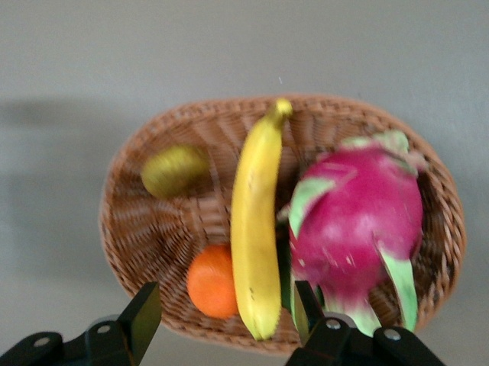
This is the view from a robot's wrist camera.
Measured end to end, the kiwi at (173, 170) is approximately 3 in.
Out of the dragon fruit at (357, 218) and the kiwi at (173, 170), the one further from the camera is the kiwi.
Width-wise, the kiwi at (173, 170) comes in at 2 in.
Measured from the camera, the banana at (255, 221) is 10 in away.
